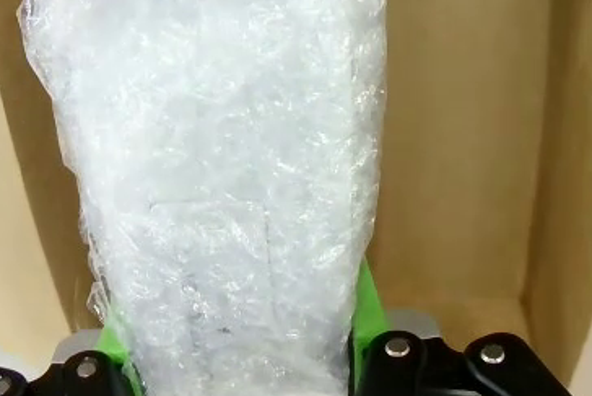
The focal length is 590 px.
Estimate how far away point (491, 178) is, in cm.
23.3
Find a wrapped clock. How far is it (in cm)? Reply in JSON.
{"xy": [210, 140], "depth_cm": 9.4}
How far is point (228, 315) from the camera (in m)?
0.108
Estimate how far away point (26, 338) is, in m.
0.232
